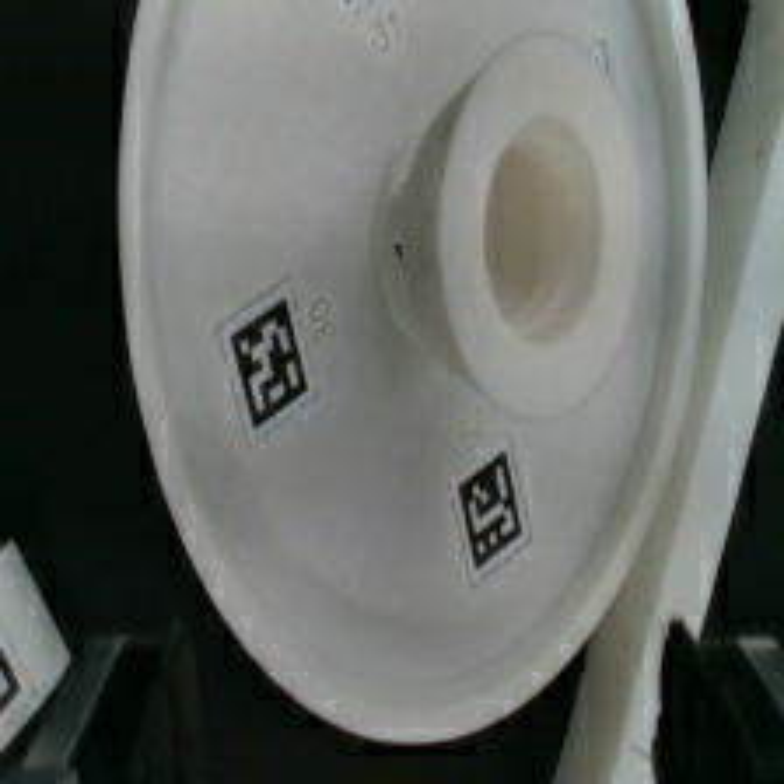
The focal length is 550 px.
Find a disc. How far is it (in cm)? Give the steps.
Pixel: (411, 558)
Edges: (138, 371), (687, 371)
Apparent size = 687 - 138 = 549 px
Real size ~ 19.5 cm
Depth = focal length * real size / apparent size = 550 * 19.5 / 549 = 19.5 cm
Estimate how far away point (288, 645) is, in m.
0.19
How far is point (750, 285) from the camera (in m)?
0.20
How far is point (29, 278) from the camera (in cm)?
18.2
